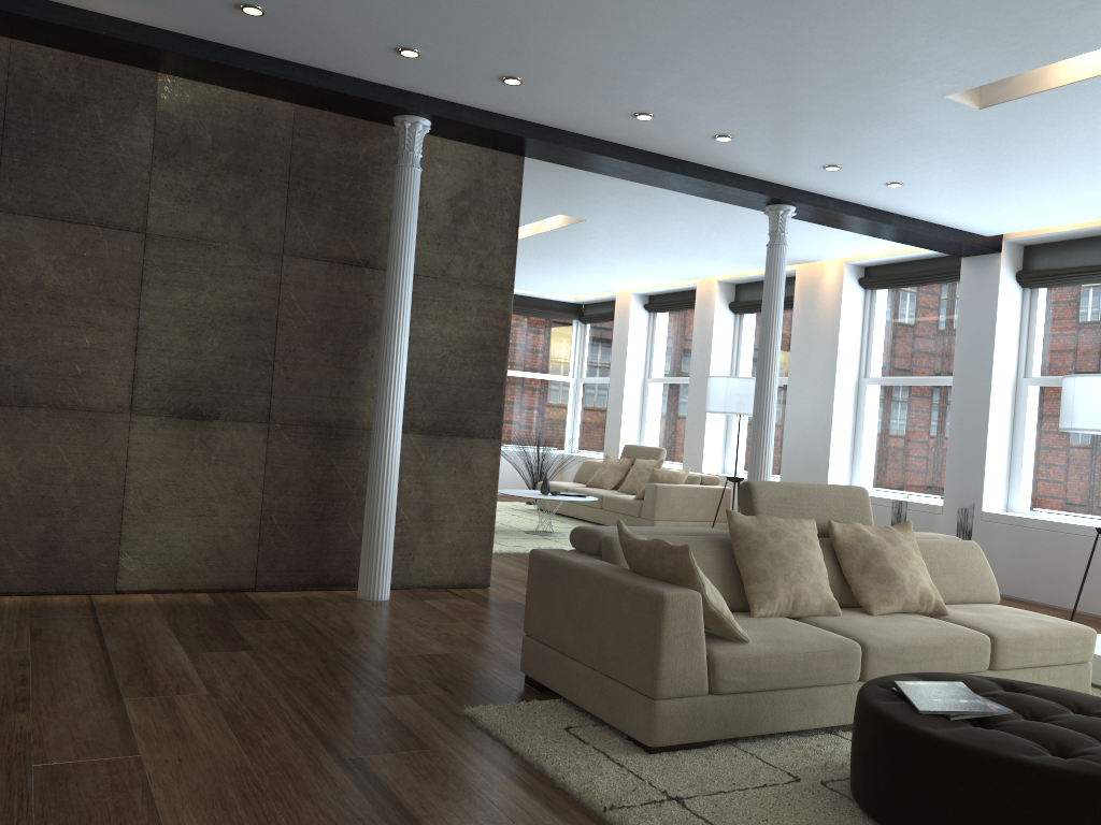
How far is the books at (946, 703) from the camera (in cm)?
300.2
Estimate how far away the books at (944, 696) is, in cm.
300.4
